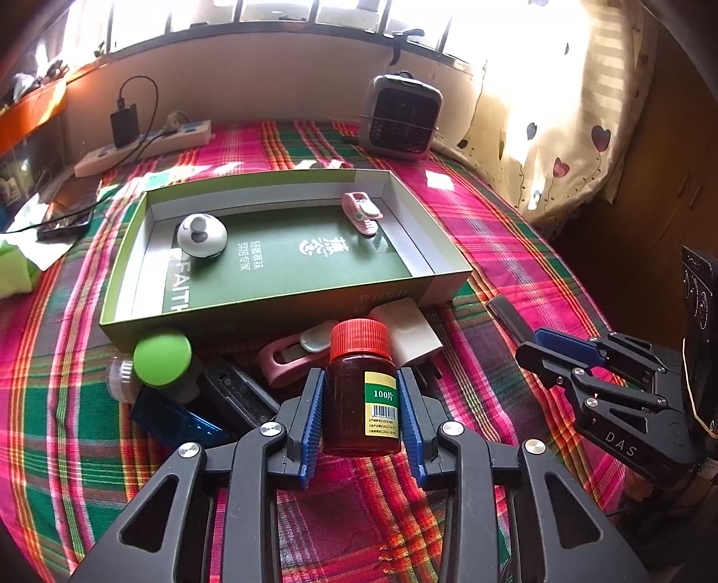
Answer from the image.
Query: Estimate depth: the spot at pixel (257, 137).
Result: The depth is 36.9cm.
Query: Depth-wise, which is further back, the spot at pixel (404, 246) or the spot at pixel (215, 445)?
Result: My answer is the spot at pixel (404, 246).
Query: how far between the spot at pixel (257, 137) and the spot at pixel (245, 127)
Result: It comes to 6.6cm.
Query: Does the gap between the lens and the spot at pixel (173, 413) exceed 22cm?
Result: nope
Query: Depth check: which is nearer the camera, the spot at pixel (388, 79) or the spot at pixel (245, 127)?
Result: The spot at pixel (388, 79), by the look of it.
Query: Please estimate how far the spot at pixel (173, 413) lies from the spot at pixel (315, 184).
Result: That's roughly 22.3cm.
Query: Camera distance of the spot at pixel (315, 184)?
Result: 24.4cm or so.
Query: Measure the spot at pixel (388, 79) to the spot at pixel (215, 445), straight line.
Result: They're about 44.6cm apart.
